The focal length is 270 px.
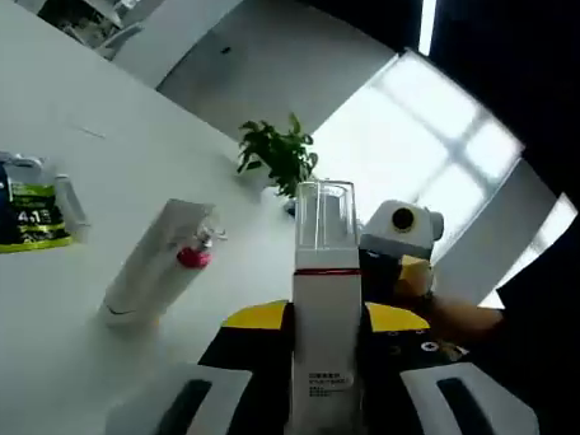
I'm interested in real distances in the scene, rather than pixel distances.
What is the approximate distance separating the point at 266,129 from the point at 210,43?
3.028 m

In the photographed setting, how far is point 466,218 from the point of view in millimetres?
2155

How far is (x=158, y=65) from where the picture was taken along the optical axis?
2.397 m

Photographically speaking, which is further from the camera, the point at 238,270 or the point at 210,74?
the point at 210,74

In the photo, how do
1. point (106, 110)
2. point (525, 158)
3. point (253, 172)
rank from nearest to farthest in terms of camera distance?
point (106, 110) < point (253, 172) < point (525, 158)

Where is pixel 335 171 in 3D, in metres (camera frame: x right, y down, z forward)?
(0.446, -0.457, 2.608)

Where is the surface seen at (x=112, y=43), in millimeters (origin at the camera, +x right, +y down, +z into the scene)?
(-1282, -1127, 1269)

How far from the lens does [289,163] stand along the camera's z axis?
43.05 inches

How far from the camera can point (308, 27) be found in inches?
107.18

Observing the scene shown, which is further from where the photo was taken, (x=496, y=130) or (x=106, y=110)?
(x=496, y=130)

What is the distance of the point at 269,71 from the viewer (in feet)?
9.260

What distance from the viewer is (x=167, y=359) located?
0.876 ft

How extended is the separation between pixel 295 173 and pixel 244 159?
22.4cm

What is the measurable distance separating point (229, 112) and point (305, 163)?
2166mm

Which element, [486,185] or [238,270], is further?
[486,185]

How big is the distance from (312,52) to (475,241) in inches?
106.19

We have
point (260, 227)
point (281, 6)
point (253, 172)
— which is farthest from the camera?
point (281, 6)

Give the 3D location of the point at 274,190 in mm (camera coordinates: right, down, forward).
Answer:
(-90, -153, 1508)

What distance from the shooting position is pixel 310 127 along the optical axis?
2659 mm

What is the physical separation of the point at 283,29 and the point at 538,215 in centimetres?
370.5

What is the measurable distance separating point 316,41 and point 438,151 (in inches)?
75.32

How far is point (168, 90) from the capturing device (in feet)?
10.586

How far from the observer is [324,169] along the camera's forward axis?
264.3 cm
